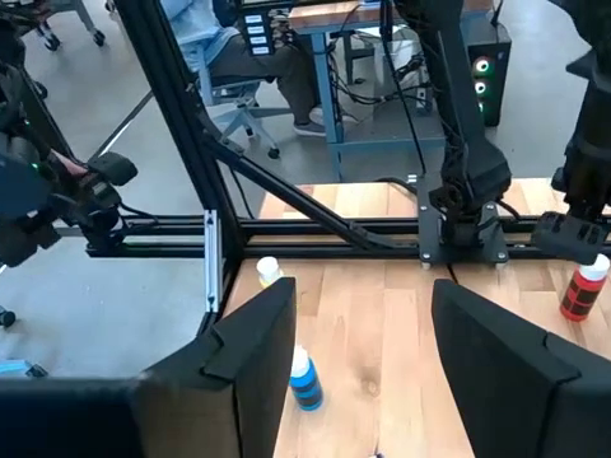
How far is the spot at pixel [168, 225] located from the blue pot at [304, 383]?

0.44 m

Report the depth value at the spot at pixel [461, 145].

0.50 m

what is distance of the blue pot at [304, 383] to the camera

0.45 m

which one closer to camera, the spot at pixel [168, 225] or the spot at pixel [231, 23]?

the spot at pixel [168, 225]

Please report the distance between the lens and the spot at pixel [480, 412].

0.08 m

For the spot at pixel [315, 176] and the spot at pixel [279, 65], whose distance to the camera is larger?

the spot at pixel [315, 176]

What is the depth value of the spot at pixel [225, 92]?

2.13 m

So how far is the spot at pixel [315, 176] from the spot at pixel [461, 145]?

1.75 m

